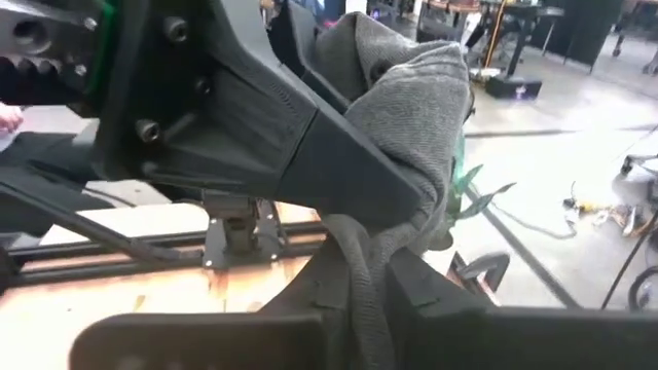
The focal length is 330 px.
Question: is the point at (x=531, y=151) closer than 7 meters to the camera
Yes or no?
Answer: yes

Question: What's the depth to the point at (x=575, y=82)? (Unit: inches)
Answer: Looks like 173.5 inches.

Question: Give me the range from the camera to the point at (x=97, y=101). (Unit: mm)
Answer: It's about 75 millimeters away.

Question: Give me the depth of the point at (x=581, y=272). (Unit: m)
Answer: It's roughly 1.723 meters from the lens.

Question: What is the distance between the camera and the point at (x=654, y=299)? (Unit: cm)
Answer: I'd estimate 159.0 centimeters.

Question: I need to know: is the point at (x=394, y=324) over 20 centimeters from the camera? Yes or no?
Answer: no

